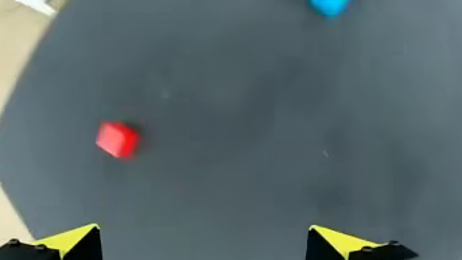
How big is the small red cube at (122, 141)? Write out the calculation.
Real size ~ 4.6 cm
Edges: (100, 130), (135, 148)
Size in the image = sqrt((135 - 100)**2 + (148 - 130)**2) = 39 px
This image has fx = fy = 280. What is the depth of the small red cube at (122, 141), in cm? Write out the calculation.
Depth = focal length * real size / size in the image = 280 * 4.6 / 39 = 33.0 cm
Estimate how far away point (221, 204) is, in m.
0.295
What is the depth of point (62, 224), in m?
0.360
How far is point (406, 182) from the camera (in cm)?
23.5
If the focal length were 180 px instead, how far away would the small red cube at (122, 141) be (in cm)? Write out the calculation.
Depth = focal length * real size / size in the image = 180 * 4.6 / 39 = 21.2 cm
